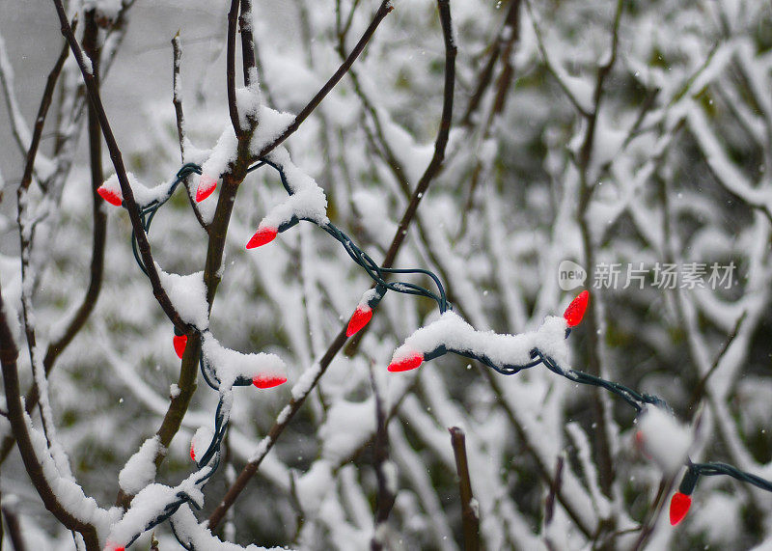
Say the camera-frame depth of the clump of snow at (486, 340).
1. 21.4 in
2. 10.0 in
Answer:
1.
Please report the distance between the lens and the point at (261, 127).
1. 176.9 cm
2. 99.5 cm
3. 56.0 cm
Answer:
3.
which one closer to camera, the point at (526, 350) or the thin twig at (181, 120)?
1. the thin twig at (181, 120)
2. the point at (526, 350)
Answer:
2.
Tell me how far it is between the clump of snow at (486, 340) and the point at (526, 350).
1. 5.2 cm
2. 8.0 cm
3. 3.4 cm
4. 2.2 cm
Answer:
3.
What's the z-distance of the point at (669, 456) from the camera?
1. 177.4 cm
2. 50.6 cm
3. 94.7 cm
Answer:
2.
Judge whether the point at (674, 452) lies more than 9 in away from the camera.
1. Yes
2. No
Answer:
1.
